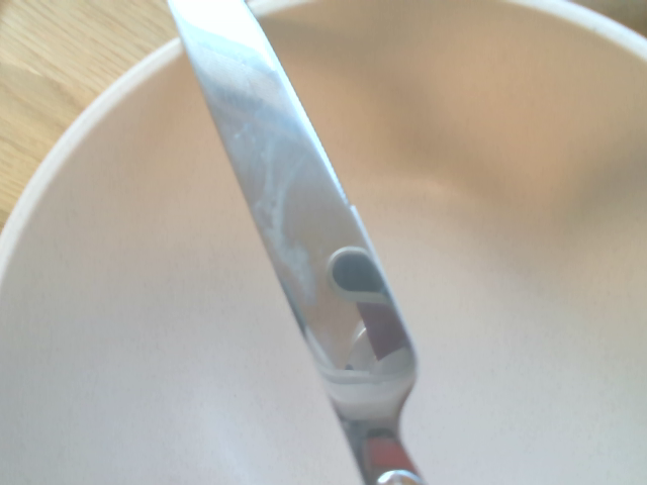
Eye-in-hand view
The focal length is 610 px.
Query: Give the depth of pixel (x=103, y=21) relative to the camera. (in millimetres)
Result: 231
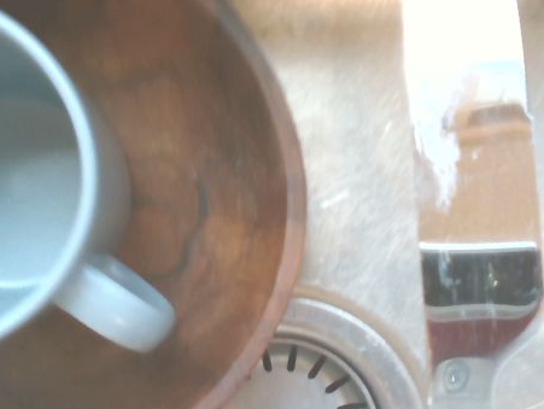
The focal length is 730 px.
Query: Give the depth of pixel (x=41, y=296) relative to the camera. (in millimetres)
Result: 194
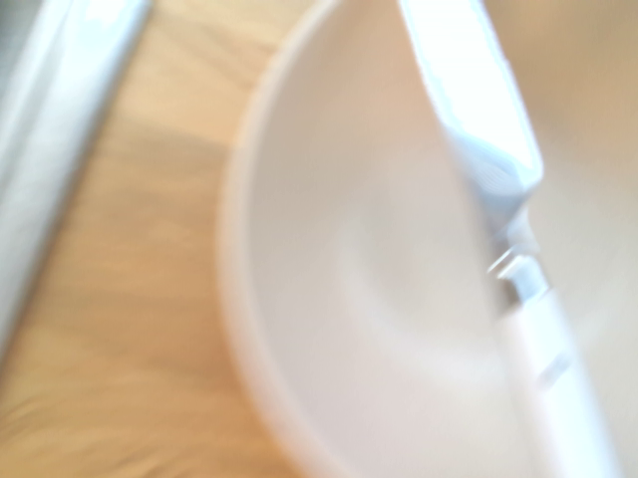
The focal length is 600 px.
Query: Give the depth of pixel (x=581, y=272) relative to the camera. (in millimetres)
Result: 273
